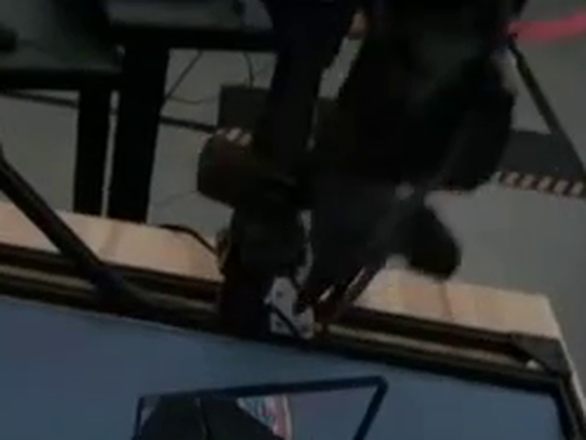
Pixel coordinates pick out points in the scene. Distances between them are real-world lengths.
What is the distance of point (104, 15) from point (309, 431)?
0.793 m

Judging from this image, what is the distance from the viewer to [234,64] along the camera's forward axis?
11.414 ft

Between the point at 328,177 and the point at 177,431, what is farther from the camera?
the point at 328,177

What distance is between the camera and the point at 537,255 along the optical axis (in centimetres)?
278.2

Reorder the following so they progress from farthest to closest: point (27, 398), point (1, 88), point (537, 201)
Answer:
point (537, 201) > point (1, 88) > point (27, 398)

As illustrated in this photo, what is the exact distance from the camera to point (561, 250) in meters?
2.838

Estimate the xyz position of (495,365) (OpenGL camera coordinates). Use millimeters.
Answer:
(223, -168, -923)

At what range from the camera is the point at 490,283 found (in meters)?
2.600

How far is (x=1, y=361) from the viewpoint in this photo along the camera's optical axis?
758 mm

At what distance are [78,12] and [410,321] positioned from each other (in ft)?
2.726

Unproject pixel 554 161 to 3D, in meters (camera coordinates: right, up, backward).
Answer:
(1.005, 0.221, -3.365)

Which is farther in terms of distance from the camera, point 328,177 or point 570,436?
point 570,436

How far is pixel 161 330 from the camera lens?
859 millimetres

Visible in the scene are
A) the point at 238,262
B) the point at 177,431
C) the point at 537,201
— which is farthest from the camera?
the point at 537,201

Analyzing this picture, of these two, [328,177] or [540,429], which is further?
[540,429]

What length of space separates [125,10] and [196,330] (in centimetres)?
62.6

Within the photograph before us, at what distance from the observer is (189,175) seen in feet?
8.741

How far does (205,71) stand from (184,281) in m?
2.551

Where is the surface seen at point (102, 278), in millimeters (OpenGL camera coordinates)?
(-211, -64, -831)

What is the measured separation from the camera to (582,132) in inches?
142.27

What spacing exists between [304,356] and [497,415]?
0.211 metres

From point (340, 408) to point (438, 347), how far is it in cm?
16.8

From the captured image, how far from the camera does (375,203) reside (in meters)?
0.528
